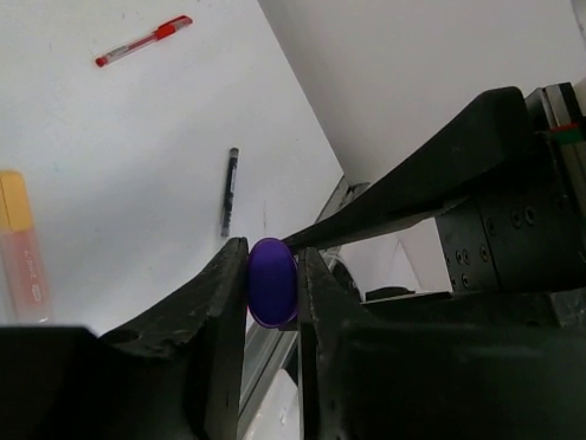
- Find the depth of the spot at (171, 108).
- 0.486 meters
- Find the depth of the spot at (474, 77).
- 0.659 meters
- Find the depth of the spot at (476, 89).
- 0.668 meters
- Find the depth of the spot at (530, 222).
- 0.135 meters
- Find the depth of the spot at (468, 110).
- 0.129 meters
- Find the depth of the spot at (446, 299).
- 0.150 meters
